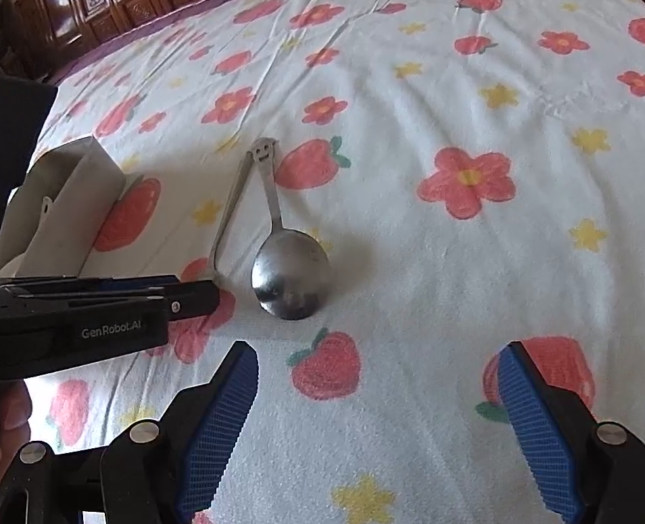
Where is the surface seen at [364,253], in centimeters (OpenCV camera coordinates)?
(2.2, -0.5, 22.1)

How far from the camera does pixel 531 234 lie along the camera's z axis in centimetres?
19.1

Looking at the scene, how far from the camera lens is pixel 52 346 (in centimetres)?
11.1

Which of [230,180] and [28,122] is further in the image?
[230,180]

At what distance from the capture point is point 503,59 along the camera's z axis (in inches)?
10.99

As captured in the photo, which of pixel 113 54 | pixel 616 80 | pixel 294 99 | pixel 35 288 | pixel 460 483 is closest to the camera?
pixel 460 483

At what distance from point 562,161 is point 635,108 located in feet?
0.278

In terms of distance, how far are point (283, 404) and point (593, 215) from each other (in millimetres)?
183

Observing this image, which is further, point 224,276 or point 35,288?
point 224,276

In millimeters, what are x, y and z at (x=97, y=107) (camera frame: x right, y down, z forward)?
(-348, -225, 534)

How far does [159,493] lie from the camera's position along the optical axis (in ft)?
0.204

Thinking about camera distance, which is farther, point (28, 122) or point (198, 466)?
point (28, 122)

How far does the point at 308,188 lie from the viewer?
264mm

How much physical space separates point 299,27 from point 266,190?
271 millimetres

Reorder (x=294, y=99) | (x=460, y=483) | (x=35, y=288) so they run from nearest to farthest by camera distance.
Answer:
(x=460, y=483) → (x=35, y=288) → (x=294, y=99)

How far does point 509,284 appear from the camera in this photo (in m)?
0.181

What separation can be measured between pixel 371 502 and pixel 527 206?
0.541 ft

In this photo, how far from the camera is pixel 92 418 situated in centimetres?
22.2

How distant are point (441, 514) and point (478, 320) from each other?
0.088m

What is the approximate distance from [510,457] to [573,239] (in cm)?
11.1

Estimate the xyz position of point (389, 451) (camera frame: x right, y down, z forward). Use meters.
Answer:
(0.026, 0.080, 0.160)

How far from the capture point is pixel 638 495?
46 millimetres

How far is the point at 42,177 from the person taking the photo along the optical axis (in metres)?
0.368
